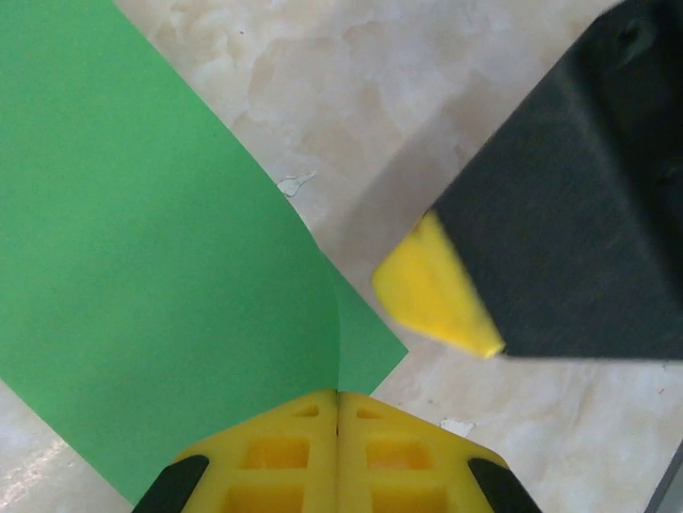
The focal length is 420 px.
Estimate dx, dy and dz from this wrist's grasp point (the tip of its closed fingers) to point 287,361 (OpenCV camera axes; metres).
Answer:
(-0.017, 0.001, 0.054)

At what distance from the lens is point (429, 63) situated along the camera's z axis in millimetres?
177

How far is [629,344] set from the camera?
75mm

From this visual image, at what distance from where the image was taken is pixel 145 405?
0.133m

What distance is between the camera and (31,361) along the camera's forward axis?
0.412ft

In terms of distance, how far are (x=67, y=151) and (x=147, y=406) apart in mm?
85

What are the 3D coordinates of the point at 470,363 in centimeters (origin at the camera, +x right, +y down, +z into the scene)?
(5.5, 4.2, 17.1)

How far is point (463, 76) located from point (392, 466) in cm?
16.6

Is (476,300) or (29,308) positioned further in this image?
(29,308)

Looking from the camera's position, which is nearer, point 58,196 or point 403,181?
point 58,196

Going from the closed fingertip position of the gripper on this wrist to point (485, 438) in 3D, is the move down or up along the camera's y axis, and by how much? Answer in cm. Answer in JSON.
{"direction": "down", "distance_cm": 3.8}

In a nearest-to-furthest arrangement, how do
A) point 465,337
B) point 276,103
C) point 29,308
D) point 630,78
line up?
point 630,78 < point 465,337 < point 29,308 < point 276,103

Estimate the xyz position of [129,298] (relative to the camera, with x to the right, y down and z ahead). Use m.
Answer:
(-0.066, 0.012, 0.135)

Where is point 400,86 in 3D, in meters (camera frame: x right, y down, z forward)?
(0.027, -0.072, 0.172)

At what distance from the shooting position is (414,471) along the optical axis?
0.198 ft

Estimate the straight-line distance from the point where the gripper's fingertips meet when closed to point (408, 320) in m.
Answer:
0.031

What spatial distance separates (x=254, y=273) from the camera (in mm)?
147

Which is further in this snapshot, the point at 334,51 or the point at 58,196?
the point at 334,51

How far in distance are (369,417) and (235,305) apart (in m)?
0.078

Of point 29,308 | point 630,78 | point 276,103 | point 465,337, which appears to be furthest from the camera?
point 276,103

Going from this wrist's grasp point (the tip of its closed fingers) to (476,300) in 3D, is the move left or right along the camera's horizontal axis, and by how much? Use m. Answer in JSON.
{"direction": "right", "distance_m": 0.028}

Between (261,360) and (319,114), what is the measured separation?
94mm

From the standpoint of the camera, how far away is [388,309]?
116 mm

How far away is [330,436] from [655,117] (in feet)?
0.252

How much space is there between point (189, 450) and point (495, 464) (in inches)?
1.87

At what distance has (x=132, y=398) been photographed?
0.133m

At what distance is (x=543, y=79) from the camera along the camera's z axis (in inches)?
2.79
